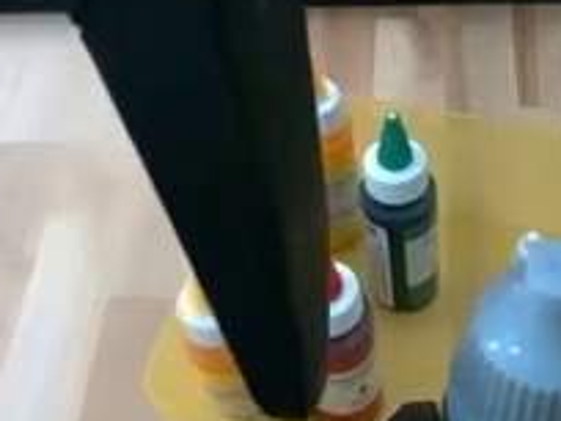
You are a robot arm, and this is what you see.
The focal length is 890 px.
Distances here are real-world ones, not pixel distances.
Question: how far is it the point at column 94, row 262 to the point at column 317, row 232
Reply in plain English.
Answer: Approximately 423 millimeters.

Question: The point at column 317, row 232 — depth? Reply in plain English.
Answer: 87 millimeters or so.

Question: Tell me how far into the scene the point at column 4, row 20 sits, measured from the camera. Reply in plain English.
Answer: 638 millimeters.

Question: Which has the larger distance to the camera, the point at column 334, row 56 or the point at column 273, row 166? Reply in plain English.
Answer: It would be the point at column 334, row 56.

Question: Can you estimate how far the point at column 334, row 56 is from the point at column 229, row 149? Reply in plain English.
Answer: 511 millimeters

Question: how far is it the point at column 4, row 20 to the point at column 518, row 204
Reply in plain English.
Answer: ~366 millimeters

Question: How far does the camera sit from the point at column 518, row 204? Reply in plain English.
Answer: Estimated at 473 millimeters.

